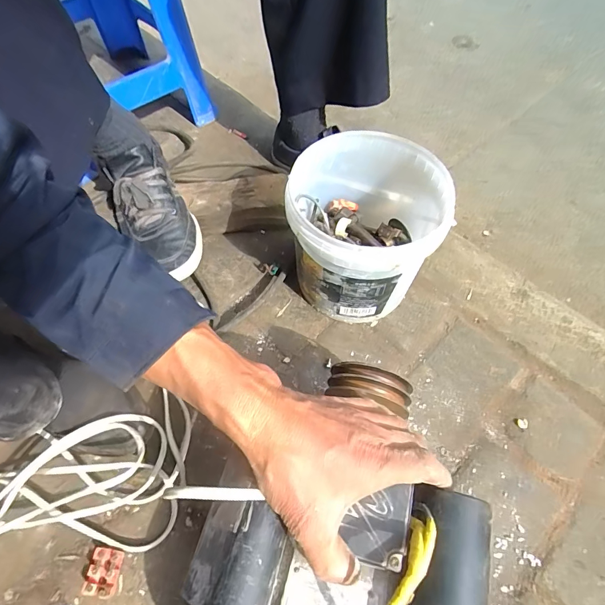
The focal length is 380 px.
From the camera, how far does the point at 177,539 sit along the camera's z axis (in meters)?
0.449

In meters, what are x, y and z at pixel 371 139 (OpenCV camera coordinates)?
(0.094, -0.224, 0.528)

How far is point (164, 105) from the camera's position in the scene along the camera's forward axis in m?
0.881

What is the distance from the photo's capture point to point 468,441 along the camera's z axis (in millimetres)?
504

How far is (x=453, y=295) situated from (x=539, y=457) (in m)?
0.253

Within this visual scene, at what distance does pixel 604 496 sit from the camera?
1.555ft

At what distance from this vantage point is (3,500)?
457 mm

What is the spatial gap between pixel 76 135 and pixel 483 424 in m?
0.602

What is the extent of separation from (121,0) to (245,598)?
3.883 feet

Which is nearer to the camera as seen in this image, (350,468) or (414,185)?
(350,468)

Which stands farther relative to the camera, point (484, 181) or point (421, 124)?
point (421, 124)

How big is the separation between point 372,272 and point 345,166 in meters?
0.210

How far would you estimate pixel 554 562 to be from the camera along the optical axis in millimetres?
441

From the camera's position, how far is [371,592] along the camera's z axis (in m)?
0.285

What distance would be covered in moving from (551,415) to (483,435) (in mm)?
103

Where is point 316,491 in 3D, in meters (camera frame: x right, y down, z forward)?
(0.009, 0.122, 0.248)

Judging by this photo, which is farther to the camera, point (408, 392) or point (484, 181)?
point (484, 181)

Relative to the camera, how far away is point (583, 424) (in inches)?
20.35

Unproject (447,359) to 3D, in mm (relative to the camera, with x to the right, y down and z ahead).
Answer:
(212, 82, 558)

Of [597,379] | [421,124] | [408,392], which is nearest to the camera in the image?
[408,392]

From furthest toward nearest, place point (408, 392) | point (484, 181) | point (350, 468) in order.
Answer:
point (484, 181) → point (408, 392) → point (350, 468)

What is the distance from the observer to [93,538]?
0.441 meters

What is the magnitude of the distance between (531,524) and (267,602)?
1.213 feet
